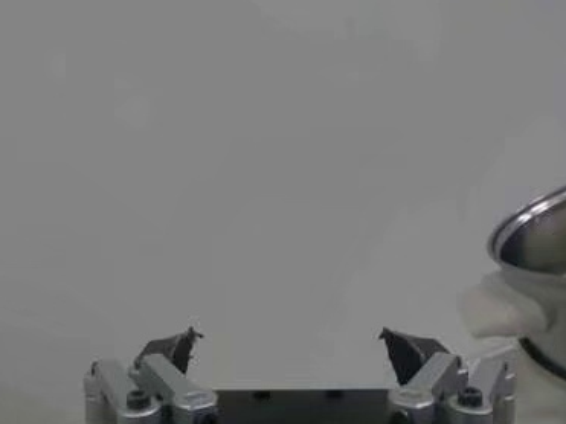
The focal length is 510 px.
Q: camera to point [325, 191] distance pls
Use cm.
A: 64.9 cm
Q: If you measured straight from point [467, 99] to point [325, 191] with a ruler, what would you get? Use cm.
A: 20.8 cm
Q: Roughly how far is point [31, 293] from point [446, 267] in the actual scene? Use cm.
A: 55.2 cm
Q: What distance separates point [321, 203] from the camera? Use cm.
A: 65.1 cm
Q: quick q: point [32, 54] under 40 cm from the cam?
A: no
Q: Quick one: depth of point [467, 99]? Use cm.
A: 64.0 cm
